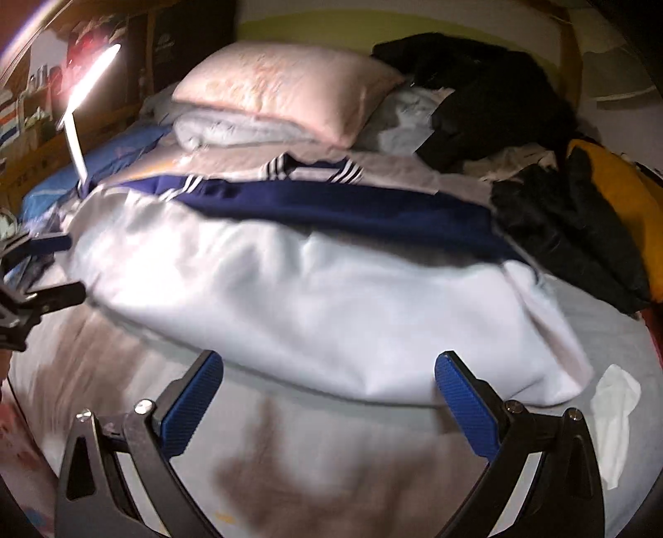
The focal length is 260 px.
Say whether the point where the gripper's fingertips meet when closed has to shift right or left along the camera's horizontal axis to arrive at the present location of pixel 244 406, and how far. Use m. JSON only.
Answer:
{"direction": "left", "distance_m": 0.054}

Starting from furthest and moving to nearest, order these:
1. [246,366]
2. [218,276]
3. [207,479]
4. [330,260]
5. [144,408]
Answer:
[330,260]
[218,276]
[246,366]
[207,479]
[144,408]

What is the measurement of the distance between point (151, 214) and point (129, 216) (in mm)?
37

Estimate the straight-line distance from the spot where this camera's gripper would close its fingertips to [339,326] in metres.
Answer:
0.044

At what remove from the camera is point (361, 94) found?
52.9 cm

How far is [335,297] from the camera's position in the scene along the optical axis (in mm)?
192

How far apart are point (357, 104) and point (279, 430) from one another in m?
0.672

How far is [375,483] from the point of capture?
0.105m

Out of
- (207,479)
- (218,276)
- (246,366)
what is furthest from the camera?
(218,276)

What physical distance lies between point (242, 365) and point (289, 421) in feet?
0.174

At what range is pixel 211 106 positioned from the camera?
0.599 m

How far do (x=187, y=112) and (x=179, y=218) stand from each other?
2.311 ft

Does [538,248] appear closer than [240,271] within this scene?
No

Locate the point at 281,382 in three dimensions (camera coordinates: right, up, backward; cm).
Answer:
(-3.1, -6.6, -15.2)

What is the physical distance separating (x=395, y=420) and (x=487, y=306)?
10.4 centimetres

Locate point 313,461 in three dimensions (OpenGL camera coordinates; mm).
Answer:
(-9, -100, -114)

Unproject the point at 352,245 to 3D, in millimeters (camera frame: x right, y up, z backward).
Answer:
(21, 32, -235)

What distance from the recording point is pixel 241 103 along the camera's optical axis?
0.564m

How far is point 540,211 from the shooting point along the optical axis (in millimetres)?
218

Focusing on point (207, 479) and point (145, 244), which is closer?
point (207, 479)

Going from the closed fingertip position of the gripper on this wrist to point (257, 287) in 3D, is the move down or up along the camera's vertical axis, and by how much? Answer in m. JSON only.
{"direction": "up", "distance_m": 0.030}

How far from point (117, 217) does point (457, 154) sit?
0.651m

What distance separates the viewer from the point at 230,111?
605mm

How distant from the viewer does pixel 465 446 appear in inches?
4.66

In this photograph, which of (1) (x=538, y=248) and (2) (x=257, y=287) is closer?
(2) (x=257, y=287)

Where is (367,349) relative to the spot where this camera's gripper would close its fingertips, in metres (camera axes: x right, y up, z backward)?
(0.023, -0.008, -0.025)

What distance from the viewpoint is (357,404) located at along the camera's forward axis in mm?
142
